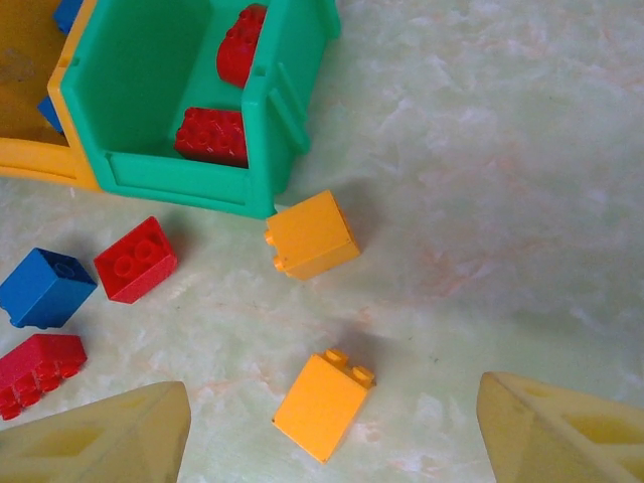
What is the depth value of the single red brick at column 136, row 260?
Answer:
241 millimeters.
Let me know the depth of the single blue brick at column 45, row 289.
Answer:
238 millimeters.
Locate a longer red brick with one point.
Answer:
column 38, row 370
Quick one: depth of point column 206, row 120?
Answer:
252 millimeters.
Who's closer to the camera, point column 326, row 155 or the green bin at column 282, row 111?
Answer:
The green bin at column 282, row 111.
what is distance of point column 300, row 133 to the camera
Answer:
226 millimeters.
